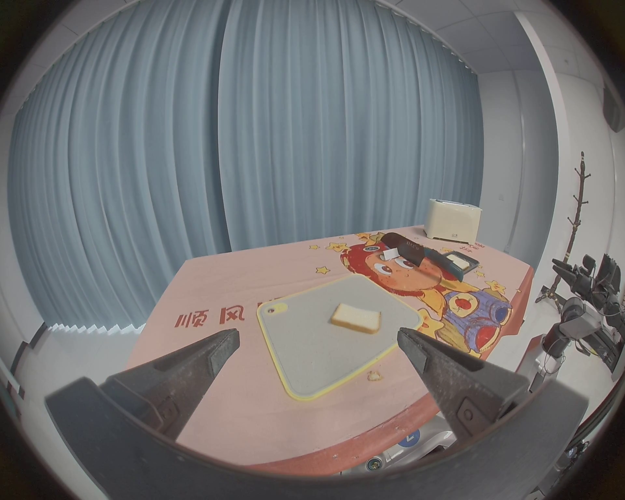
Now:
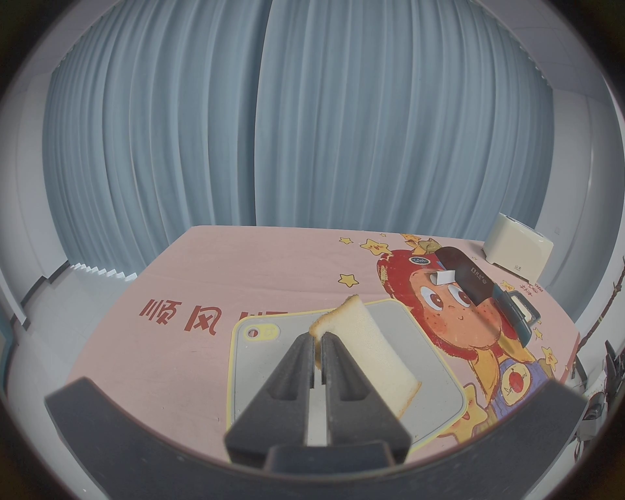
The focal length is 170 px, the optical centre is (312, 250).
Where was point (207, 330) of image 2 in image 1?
[237, 319]
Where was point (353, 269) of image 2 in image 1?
[324, 263]
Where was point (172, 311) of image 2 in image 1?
[203, 316]
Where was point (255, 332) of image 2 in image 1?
[272, 310]
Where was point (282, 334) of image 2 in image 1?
[290, 306]
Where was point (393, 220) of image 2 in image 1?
[349, 225]
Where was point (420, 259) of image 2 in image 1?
[371, 247]
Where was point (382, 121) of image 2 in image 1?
[325, 145]
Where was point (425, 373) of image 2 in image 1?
[386, 307]
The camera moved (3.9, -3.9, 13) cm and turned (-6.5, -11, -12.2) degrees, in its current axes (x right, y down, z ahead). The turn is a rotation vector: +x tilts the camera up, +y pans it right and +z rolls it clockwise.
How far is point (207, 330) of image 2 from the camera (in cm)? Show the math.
In image 1: (237, 319)
Lens distortion: too large to triangulate
Depth ~ 18.9 cm
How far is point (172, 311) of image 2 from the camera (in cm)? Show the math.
In image 1: (203, 316)
Lens distortion: too large to triangulate
Depth ~ 20.3 cm
